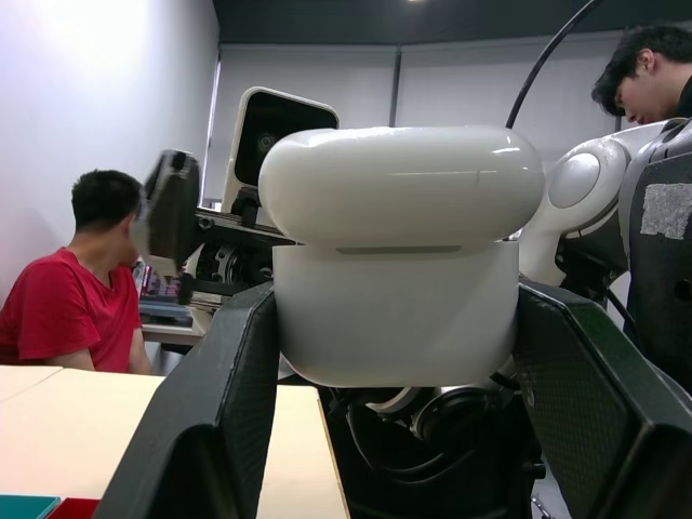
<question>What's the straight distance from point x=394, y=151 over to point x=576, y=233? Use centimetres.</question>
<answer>roughly 25.2 cm</answer>
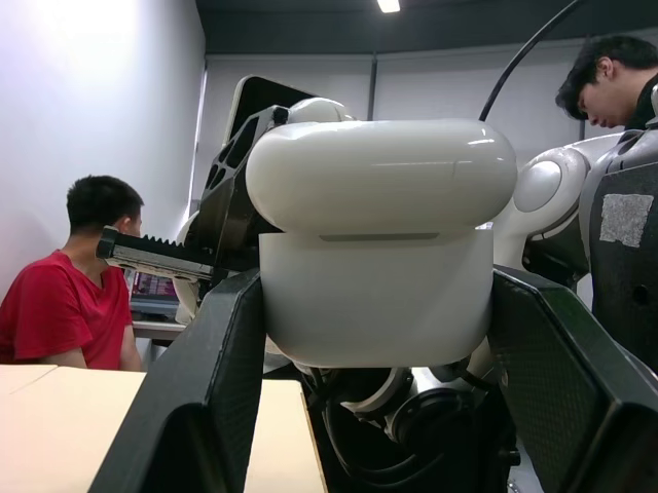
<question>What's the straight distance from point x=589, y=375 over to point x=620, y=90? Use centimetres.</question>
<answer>roughly 125.5 cm</answer>
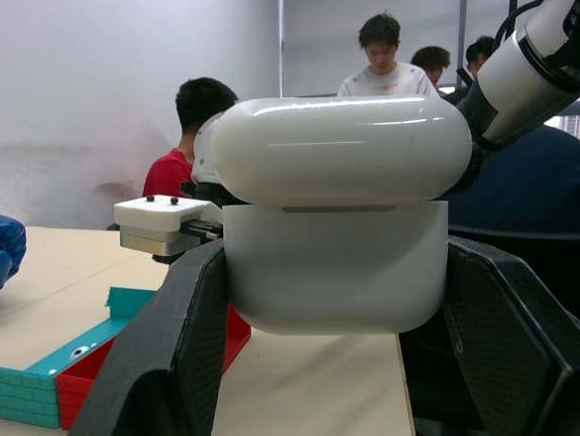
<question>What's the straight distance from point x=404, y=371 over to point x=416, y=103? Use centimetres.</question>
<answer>roughly 28.4 cm</answer>
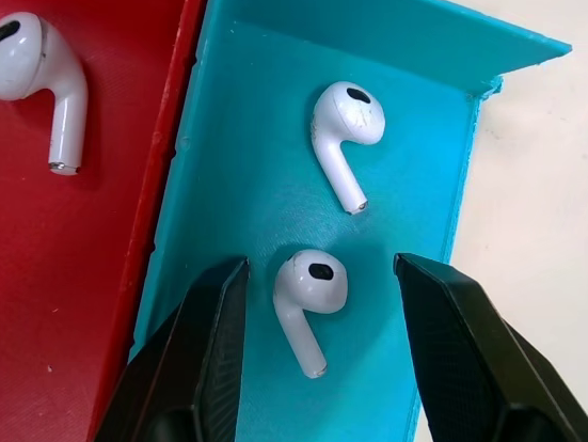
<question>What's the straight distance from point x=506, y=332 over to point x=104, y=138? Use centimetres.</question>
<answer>roughly 9.2 cm</answer>
